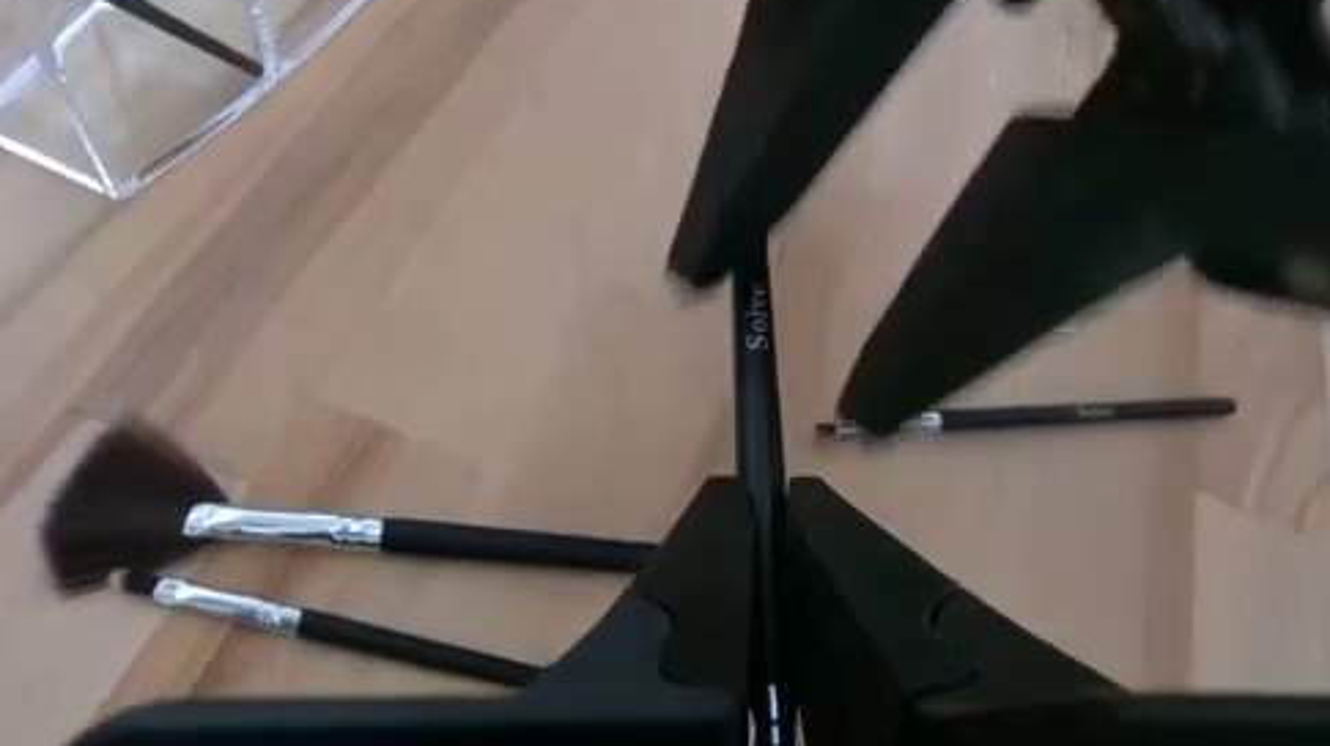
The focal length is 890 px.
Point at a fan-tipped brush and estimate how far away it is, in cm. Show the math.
Location: (130, 500)
Opposite edges: (66, 478), (174, 558)
Size in pixels = √((174 - 66)² + (558 - 478)²) = 134 px
Physical size ≈ 3.0 cm
Distance from the camera = focal length · physical size / size in pixels = 890 · 3.0 / 134 = 19.9 cm
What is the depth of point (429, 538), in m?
0.201
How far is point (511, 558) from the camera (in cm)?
20.5
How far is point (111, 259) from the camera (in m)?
0.220
